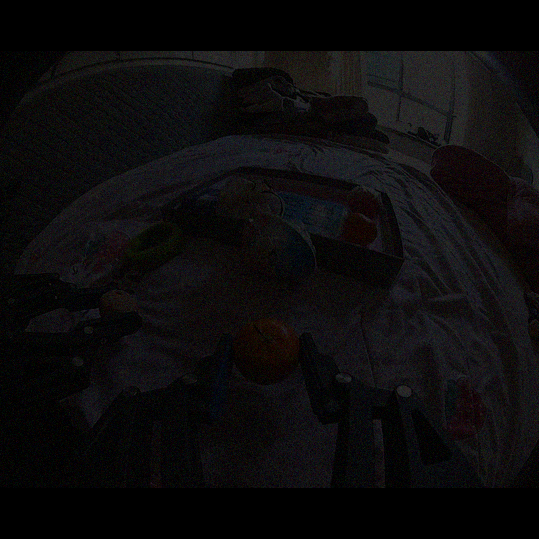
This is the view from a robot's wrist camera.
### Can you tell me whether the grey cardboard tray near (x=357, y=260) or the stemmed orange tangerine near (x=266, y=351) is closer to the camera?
the stemmed orange tangerine

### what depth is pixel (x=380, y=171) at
around 18.7 inches

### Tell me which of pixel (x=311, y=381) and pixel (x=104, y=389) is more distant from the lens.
pixel (x=104, y=389)

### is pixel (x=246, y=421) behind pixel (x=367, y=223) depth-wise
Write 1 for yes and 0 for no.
0

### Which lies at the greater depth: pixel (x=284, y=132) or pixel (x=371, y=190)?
pixel (x=284, y=132)

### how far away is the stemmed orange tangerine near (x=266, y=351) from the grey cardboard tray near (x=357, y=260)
around 5.1 inches

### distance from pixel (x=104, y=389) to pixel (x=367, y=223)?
around 11.6 inches

